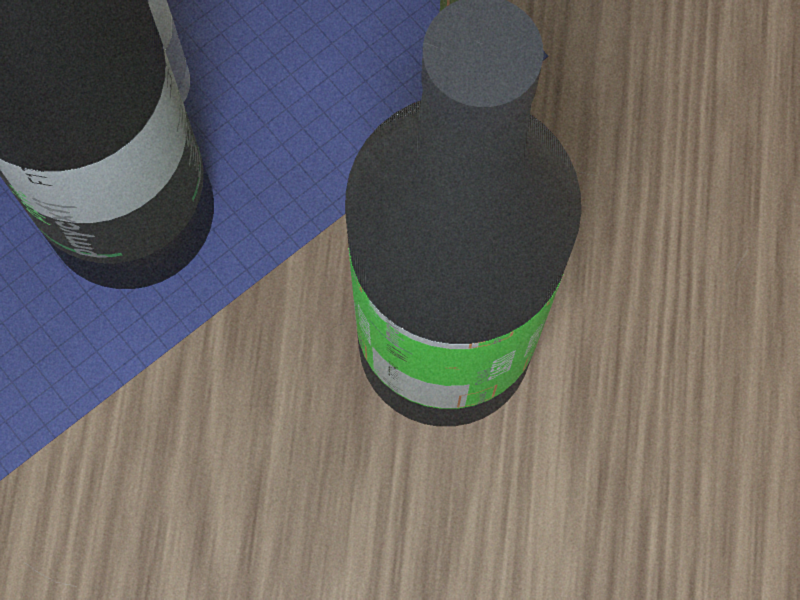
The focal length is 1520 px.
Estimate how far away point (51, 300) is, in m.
0.671
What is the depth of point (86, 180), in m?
0.539
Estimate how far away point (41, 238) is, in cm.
67.8
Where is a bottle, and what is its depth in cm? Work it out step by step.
Position in the image: (460, 222)
Edges: (346, 223), (580, 202)
Apparent size = √((580 - 346)² + (223 - 202)²) = 235 px
True size ≈ 7.4 cm
Distance = focal length × true size / apparent size = 1520 × 7.4 / 235 = 47.9 cm
